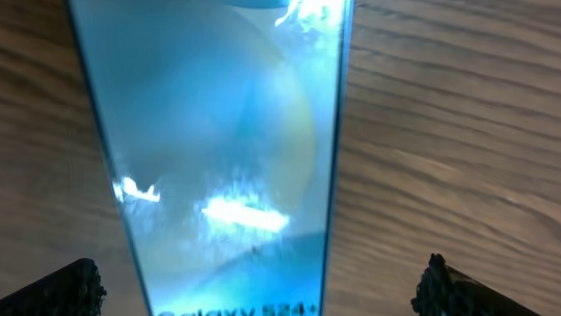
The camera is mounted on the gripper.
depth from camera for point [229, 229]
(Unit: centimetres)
Around 12.0 centimetres.
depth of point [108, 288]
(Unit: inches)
5.5 inches or so.
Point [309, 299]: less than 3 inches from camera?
No.
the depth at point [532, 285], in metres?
It's 0.173 metres away.
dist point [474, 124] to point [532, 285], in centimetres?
Around 10.5 centimetres, point to point.
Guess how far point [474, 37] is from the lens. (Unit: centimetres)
Roughly 11.2 centimetres.
